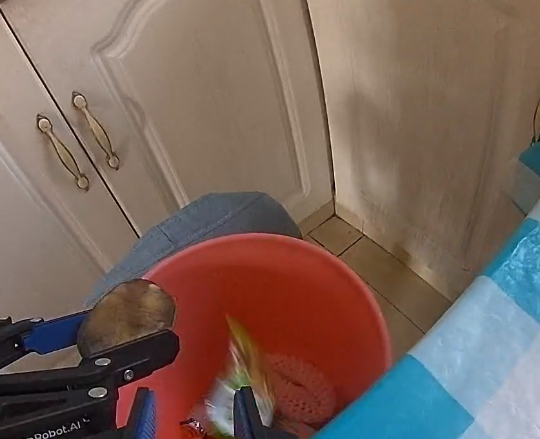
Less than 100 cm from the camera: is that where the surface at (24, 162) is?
Yes

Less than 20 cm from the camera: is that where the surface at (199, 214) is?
No

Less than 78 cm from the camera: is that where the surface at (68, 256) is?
Yes

